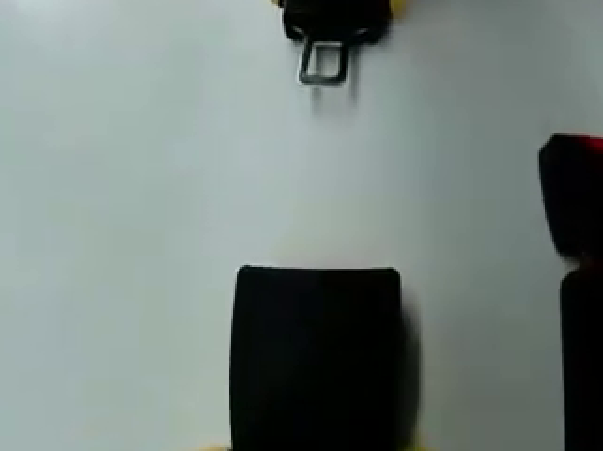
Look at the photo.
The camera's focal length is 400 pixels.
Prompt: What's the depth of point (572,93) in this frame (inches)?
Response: around 6.4 in

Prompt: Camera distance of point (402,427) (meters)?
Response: around 0.121 m

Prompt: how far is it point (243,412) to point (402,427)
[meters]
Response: around 0.058 m

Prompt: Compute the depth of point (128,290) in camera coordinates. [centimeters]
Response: around 15.6 cm

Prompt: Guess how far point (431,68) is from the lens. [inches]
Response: around 7.0 in

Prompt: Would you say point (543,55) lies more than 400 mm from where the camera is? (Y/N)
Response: N

